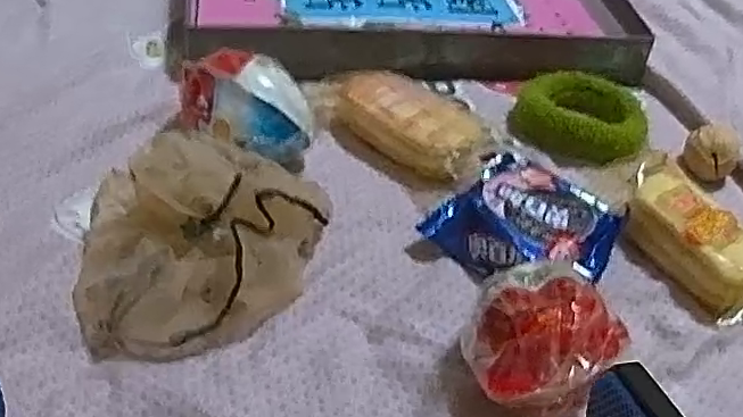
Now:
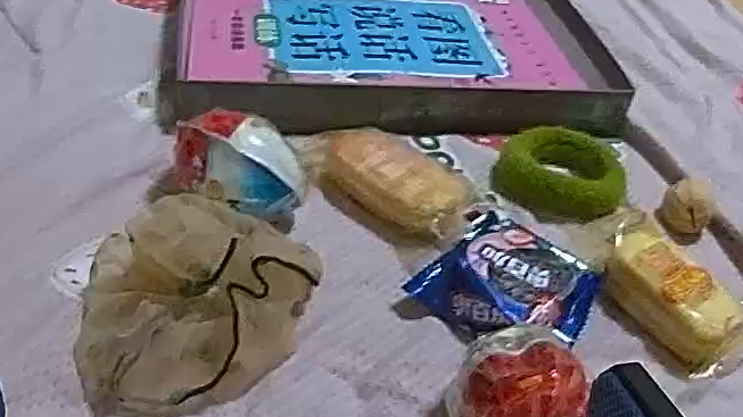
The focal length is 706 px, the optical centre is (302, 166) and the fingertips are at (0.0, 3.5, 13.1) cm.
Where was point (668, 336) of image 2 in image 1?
[693, 282]
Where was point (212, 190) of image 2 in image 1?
[218, 130]
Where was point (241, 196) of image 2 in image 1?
[249, 135]
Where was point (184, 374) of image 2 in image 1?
[186, 314]
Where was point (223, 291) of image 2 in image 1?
[227, 229]
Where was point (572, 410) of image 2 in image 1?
[594, 348]
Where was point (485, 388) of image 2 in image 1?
[501, 323]
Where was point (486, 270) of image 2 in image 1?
[503, 210]
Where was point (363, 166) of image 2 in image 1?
[375, 106]
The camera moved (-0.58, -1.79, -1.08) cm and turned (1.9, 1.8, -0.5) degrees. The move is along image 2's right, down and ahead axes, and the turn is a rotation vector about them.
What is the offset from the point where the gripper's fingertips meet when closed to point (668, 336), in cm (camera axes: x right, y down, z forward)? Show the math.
Same point in image 1: (693, 282)
Lens distortion: too large to triangulate
Estimated depth ~ 29.2 cm
Right of the camera ~ 17.2 cm
Down from the camera ~ 8.0 cm
Offset = (right, down, depth) - fingertips = (17.2, 8.0, 29.2) - (0.0, 3.5, 13.1) = (17.2, 4.5, 16.1) cm
Between the fingers? no
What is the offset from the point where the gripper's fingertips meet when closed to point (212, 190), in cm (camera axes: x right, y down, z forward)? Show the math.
Same point in image 1: (218, 130)
Lens distortion: small
Corrected for the turn = (218, 130) rotated by (-1.9, -1.8, 0.5) degrees = (196, 153)
Disparity in y = 153 - 190 = -37 px
Pixels from centre = 153 - 166 = -13 px
Depth = (focal length * move down - pixels from centre * move ahead) / disparity = (706 * (-1.79) - (-13) * (-1.08)) / (-37) = (-1263.74 - 14.04) / (-37) = -1277.78 / (-37) = 34.5 cm
Right of the camera = (x - centre x) * depth / focal length = (212 - 302) * 34.5 / 706 = -4.4 cm
Down from the camera = (y - centre y) * depth / focal length = (190 - 166) * 34.5 / 706 = 1.2 cm
Offset = (right, down, depth) - fingertips = (-4.4, 1.2, 34.5) - (0.0, 3.5, 13.1) = (-4.4, -2.3, 21.4) cm
Between the fingers? no
